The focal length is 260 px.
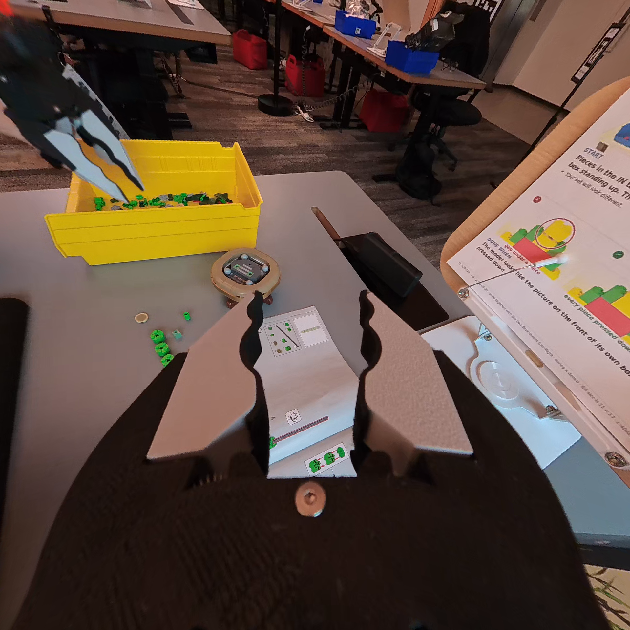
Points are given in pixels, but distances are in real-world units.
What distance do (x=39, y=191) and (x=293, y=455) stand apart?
665 mm

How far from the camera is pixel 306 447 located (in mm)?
314

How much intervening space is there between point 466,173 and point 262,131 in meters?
2.071

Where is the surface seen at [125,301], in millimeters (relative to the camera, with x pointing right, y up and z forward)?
(-283, 20, 394)

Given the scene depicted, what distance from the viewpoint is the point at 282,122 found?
8.834 feet

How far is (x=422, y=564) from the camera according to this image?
4.2 cm

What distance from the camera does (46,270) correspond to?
15.83 inches

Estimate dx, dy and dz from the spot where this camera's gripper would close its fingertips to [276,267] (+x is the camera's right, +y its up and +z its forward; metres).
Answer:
(-0.058, 0.061, 0.260)

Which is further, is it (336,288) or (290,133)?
(290,133)

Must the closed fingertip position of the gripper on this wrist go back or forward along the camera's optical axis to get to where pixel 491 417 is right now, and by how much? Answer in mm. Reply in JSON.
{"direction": "back", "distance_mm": 84}

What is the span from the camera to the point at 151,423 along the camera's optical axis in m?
0.068

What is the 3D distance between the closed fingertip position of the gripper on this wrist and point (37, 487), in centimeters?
34.0

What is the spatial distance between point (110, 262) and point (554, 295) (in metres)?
0.592

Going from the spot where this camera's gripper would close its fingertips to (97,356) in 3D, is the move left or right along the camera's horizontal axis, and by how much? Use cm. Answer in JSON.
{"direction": "left", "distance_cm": 27.8}

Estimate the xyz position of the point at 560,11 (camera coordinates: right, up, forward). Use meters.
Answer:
(4.480, 5.535, 4.828)

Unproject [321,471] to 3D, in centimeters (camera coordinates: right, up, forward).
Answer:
(0.7, -17.8, 30.1)

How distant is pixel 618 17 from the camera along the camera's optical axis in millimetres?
4291

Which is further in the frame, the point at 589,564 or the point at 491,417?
the point at 589,564

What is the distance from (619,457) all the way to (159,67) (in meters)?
4.041

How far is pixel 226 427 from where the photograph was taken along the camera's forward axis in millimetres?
67

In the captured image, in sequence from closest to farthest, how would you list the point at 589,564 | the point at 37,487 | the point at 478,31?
the point at 589,564 < the point at 37,487 < the point at 478,31

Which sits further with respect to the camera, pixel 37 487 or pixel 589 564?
pixel 37 487

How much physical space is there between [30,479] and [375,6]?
11.873ft

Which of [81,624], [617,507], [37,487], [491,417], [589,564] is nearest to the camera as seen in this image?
[81,624]

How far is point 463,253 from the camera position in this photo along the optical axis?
0.324 meters

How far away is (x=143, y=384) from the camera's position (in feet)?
1.080

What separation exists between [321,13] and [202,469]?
376.3 centimetres
